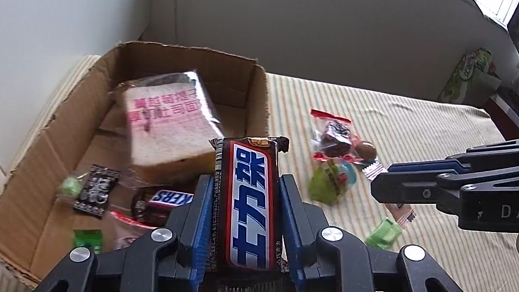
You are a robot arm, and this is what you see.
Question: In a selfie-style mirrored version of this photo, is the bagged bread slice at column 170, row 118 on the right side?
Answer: yes

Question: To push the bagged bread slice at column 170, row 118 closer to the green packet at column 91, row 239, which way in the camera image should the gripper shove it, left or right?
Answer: left

